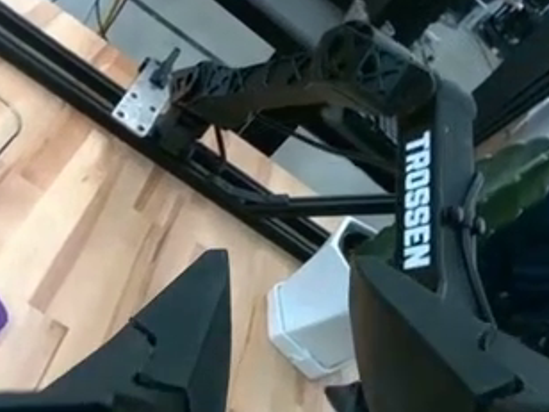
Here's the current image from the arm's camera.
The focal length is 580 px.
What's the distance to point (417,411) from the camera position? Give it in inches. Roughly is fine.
I'd say 3 inches.
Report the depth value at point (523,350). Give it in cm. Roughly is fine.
It's roughly 7 centimeters from the lens.
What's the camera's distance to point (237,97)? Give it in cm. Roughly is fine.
Depth: 57 centimeters.
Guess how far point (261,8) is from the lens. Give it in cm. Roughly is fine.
The depth is 99 centimeters.
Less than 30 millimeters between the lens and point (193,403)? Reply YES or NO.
NO
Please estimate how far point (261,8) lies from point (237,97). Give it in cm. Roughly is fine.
About 48 centimeters apart.
